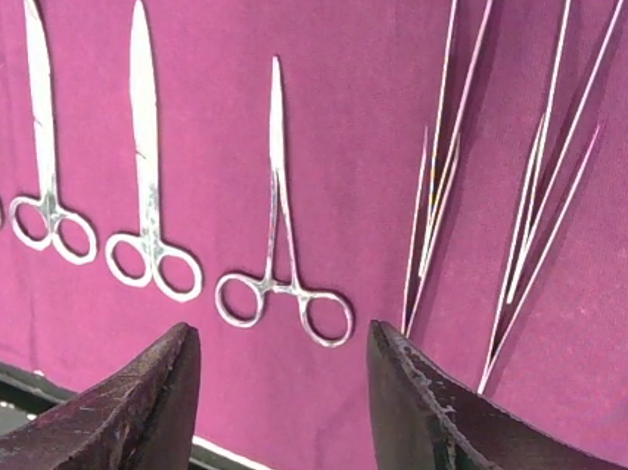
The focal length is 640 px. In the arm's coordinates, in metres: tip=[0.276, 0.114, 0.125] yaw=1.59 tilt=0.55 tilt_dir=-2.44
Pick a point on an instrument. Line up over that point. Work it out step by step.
Instrument: at (266, 285)
Spot straight below the gripper: (393, 183)
Gap right in the picture: about -0.054 m
Gap up in the picture: about -0.056 m
Picture right, in the arm's axes = (cos(yaw), sin(yaw)) = (cos(1.59), sin(1.59)) = (-0.019, 1.000)
Picture up, in the arm's axes = (-sin(yaw), cos(yaw)) = (-1.000, -0.019)
Move = gap right * picture right + gap up * picture up = -0.054 * (-0.019, 1.000) + (-0.056) * (-1.000, -0.019) = (0.057, -0.053) m
Goal = tip + move = (0.276, 0.114) + (0.057, -0.053) = (0.333, 0.061) m
Length of the move = sqrt(0.057^2 + (-0.053)^2) = 0.078 m
Lined up to begin with (within 0.02 m)? 0.078 >= 0.02, so no
